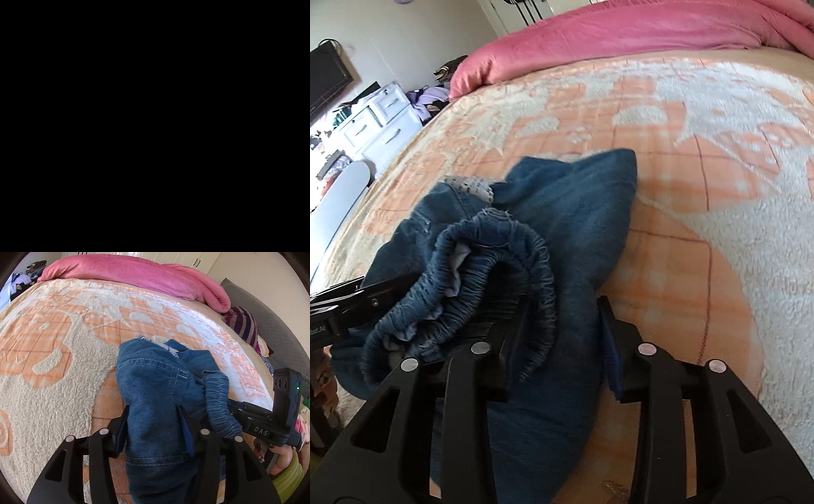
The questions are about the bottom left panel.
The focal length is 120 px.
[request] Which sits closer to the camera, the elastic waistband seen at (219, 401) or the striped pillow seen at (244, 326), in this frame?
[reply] The elastic waistband is the nearer one.
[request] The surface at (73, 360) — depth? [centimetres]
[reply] Maybe 12.8 centimetres.
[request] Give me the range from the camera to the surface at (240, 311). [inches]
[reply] 31.8 inches from the camera.
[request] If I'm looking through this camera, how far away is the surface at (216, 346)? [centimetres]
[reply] It's 33.2 centimetres away.
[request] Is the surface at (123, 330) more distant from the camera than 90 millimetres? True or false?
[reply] true
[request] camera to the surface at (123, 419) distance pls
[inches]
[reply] Estimated at 3.4 inches.
